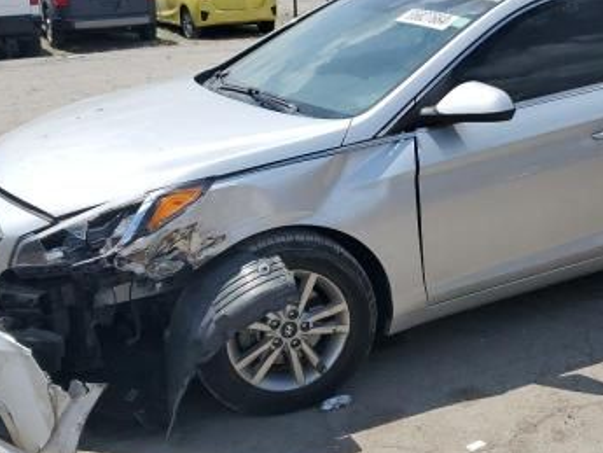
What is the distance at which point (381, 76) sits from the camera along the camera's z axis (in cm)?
384

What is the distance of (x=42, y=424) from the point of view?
3080 millimetres

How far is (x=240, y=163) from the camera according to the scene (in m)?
3.41

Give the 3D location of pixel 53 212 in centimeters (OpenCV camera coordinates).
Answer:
(-85, -5, 333)

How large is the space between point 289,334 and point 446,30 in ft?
4.77

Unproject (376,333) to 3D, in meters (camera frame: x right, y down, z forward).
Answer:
(0.31, 0.44, 3.86)

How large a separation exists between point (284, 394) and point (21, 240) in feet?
3.56

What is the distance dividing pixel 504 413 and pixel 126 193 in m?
1.62

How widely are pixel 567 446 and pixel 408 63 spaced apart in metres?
1.64

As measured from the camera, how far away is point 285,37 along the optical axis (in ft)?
15.6

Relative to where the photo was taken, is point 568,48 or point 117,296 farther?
point 568,48

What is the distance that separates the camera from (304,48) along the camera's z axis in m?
4.46

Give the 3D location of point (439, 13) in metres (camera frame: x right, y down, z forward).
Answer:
(0.61, -0.94, 4.04)

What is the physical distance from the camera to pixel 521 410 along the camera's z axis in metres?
3.54

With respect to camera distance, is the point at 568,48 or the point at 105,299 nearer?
the point at 105,299

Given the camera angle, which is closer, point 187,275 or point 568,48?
point 187,275

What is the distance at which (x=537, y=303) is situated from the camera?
446 centimetres

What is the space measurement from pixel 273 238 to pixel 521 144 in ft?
3.72

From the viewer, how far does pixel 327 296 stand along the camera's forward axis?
3.59 metres

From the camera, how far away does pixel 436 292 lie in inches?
148

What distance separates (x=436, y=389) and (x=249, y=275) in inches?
38.2
